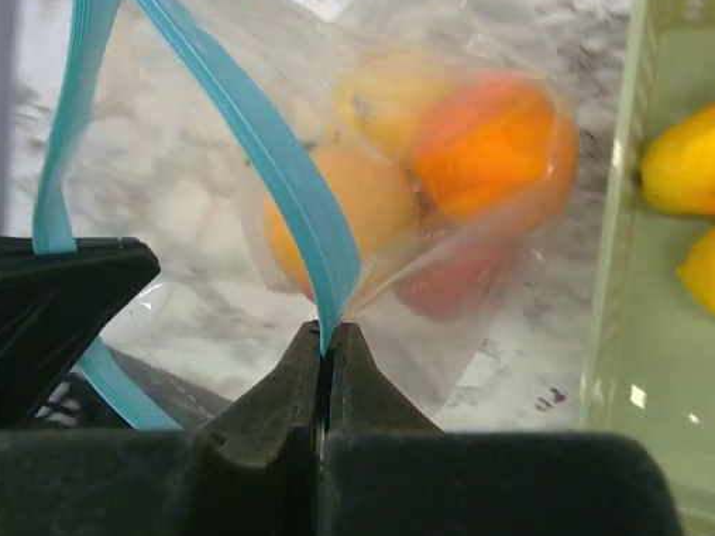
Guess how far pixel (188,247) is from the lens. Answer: I'd estimate 480 millimeters.
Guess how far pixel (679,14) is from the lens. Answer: I'd estimate 274 millimeters.
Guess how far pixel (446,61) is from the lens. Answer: I'd estimate 345 millimeters.
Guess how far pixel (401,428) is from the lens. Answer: I'd estimate 78 millimeters.
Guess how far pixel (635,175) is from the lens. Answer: I'd estimate 281 millimeters.
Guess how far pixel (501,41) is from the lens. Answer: I'd estimate 339 millimeters.
